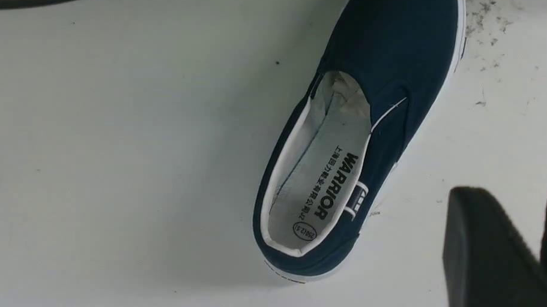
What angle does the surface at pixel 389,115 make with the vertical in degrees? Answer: 40
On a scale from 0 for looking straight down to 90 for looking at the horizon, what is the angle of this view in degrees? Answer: 17
